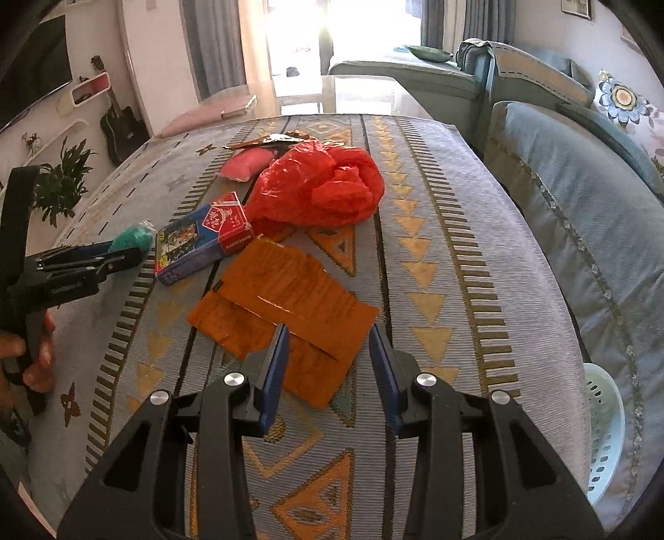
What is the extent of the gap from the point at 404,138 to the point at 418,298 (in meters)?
0.280

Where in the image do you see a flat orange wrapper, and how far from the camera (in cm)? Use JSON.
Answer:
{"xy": [291, 308], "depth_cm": 15.4}

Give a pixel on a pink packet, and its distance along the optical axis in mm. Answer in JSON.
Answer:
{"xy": [245, 164], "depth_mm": 258}

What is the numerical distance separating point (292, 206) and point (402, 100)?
524 millimetres

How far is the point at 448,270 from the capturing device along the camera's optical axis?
18.2 cm

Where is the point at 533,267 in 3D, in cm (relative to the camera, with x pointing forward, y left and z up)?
(18.1, -18.5, 0.2)

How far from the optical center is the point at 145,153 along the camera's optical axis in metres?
0.412

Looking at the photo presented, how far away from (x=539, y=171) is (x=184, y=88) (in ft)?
7.560

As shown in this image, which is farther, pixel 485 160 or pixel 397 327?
pixel 485 160

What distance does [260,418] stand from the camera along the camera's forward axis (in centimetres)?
6.3

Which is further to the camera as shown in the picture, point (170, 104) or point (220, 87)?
point (220, 87)

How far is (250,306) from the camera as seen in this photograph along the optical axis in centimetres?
15.6

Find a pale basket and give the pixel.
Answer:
[606,424]

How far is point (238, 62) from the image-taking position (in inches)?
59.55

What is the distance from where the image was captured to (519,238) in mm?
205

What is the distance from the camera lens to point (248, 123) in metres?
0.417

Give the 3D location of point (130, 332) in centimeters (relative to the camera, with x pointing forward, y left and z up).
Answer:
(15.5, 16.2, -5.1)

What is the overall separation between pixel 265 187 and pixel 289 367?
0.443 ft

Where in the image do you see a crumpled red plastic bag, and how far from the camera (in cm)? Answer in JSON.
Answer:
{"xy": [320, 187], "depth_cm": 16.9}

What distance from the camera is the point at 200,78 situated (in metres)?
1.467

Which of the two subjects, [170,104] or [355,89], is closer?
[355,89]
